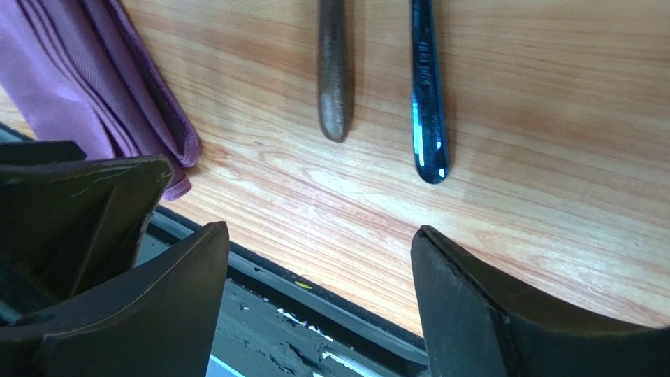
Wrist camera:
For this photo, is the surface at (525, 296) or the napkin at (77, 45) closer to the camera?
The surface at (525, 296)
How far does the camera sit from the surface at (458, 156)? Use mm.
153 millimeters
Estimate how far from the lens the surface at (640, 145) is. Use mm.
121 millimeters
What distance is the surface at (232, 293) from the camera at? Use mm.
303 millimeters
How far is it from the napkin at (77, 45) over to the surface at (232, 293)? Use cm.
17.7 centimeters
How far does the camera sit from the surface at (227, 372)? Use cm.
38.4 centimeters
